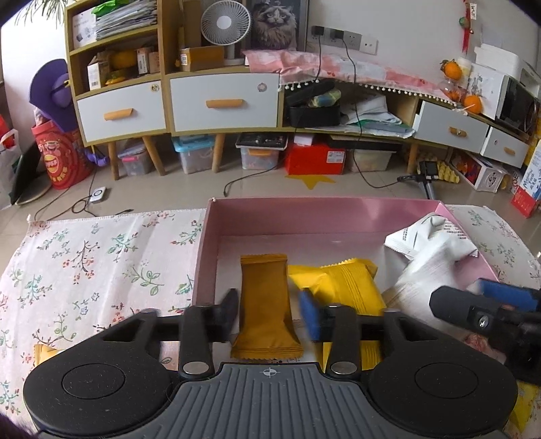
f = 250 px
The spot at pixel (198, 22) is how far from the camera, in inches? Its depth is about 25.0 in.
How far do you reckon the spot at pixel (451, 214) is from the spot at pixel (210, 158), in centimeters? Looks like 89.0 cm.
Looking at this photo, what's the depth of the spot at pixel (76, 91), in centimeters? Close to 61.8 cm.
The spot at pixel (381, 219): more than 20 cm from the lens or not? Yes.
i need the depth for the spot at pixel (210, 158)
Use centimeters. Roughly 94.8 cm from the viewpoint.
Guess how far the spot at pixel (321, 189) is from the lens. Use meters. It's roughly 0.915 m from the lens.
